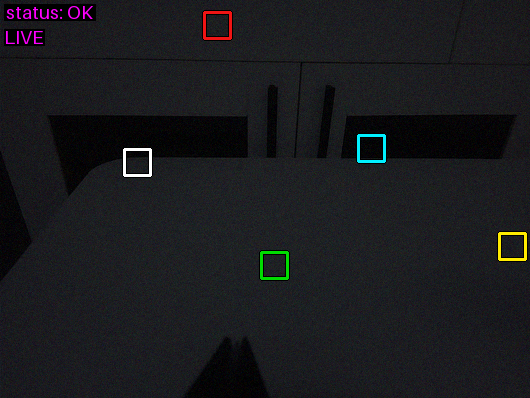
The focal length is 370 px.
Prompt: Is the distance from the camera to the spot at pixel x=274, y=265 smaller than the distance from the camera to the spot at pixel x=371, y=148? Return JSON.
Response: {"result": true}

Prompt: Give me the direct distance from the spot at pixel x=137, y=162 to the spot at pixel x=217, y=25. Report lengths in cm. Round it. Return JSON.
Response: {"result_cm": 20}

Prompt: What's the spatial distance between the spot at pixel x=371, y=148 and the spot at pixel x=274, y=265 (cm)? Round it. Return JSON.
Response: {"result_cm": 32}

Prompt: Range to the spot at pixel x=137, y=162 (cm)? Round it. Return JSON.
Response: {"result_cm": 48}

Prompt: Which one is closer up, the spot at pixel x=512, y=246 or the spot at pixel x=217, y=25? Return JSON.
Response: {"result": "spot at pixel x=512, y=246"}

